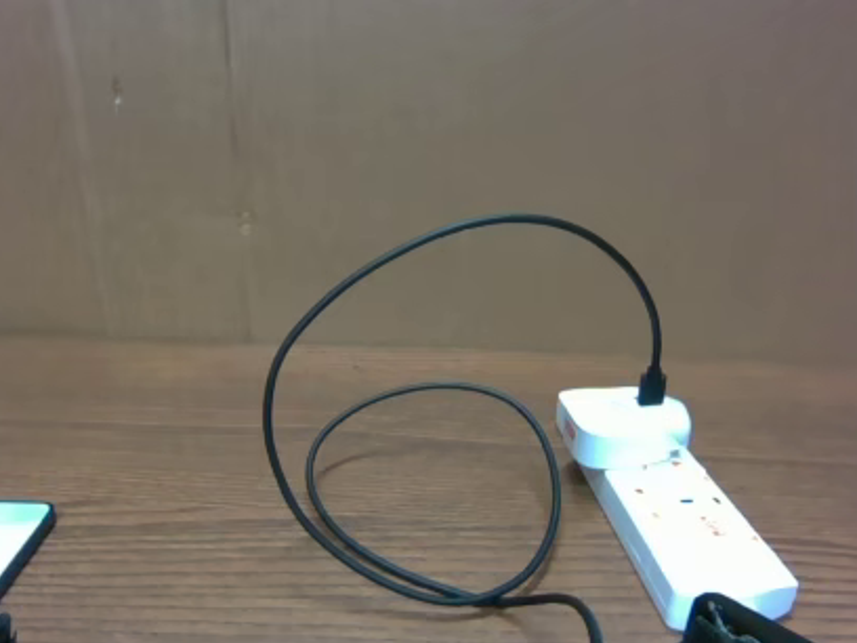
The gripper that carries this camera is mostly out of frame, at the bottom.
[INFO] TCP approach distance the strip at <675, 505>: 0.235 m
[INFO] the strip at <675, 505> horizontal offset from tool tip: 0.173 m right
